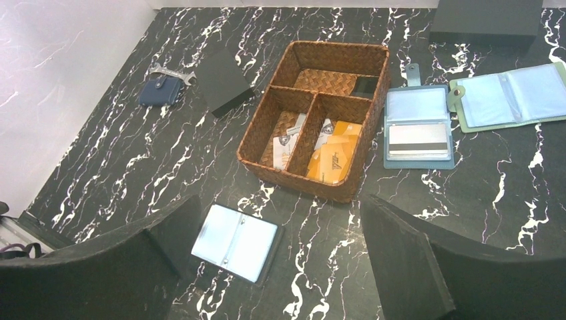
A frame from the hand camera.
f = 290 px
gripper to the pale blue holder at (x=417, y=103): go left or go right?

For the pale blue holder, it's right.

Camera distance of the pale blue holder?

498 millimetres.

